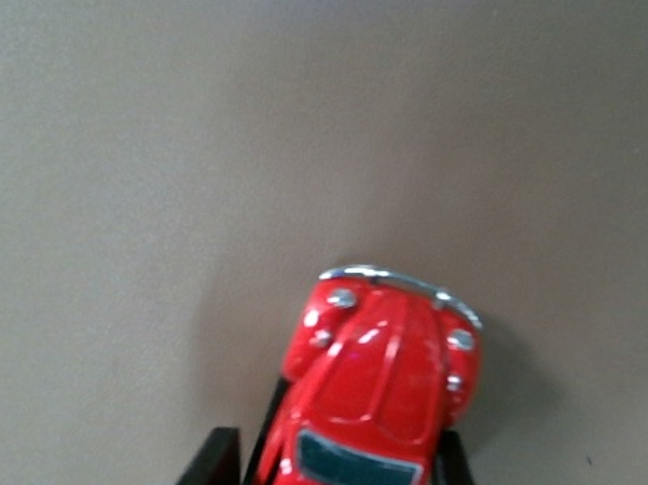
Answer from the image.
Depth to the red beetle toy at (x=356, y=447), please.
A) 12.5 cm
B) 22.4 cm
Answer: A
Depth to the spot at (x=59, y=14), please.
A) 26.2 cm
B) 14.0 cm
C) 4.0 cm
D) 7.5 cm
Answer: B
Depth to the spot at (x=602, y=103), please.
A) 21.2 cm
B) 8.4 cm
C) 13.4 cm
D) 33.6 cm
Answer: C
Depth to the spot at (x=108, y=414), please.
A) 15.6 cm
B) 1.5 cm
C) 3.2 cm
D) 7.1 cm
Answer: A
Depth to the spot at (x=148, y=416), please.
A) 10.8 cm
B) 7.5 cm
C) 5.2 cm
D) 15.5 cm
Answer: D
